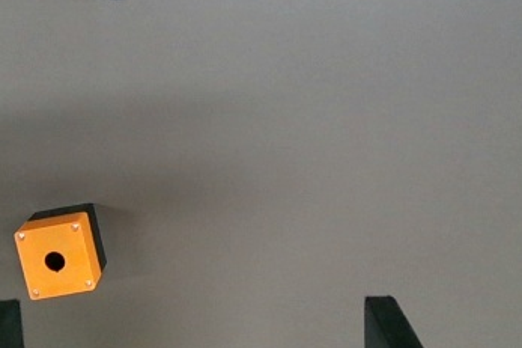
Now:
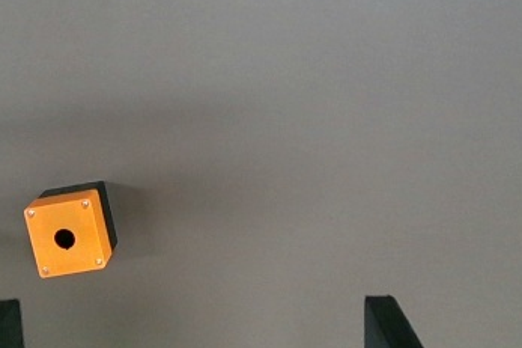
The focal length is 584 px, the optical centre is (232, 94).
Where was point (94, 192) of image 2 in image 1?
[83, 214]
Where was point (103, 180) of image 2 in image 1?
[92, 202]
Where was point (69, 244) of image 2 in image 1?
[59, 267]
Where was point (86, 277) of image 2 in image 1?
[76, 299]
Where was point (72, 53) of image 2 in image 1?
[62, 78]
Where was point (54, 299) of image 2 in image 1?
[44, 319]
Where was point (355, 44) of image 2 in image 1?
[338, 68]
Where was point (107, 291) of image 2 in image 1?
[97, 311]
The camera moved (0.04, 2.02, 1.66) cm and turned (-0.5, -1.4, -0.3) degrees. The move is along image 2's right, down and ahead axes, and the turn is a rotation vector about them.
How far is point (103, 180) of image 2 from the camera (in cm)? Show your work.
Match in image 1: (92, 202)
Lens distortion: small
With the camera's turn undone = (92, 202) rotated by (0.5, 1.4, 0.3) degrees = (107, 195)
Disparity in y = 195 − 180 = 15 px
Pixels from centre = 195 − 94 = 101 px
Depth = (focal length × move down − pixels from centre × move ahead) ÷ disparity = (584 × 2.02 − 101 × 1.66) ÷ 15 = (1179.68 − 167.66) ÷ 15 = 1012.02 ÷ 15 = 67.5 cm
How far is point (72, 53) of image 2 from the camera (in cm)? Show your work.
Match in image 1: (62, 78)
Lens distortion: small
With the camera's turn undone = (62, 78) rotated by (0.5, 1.4, 0.3) degrees = (77, 72)
Disparity in y = 72 − 53 = 19 px
Pixels from centre = 72 − 94 = -22 px
Depth = (focal length × move down − pixels from centre × move ahead) ÷ disparity = (584 × 2.02 − (-22) × 1.66) ÷ 19 = (1179.68 − (-36.52)) ÷ 19 = 1216.2 ÷ 19 = 64.0 cm
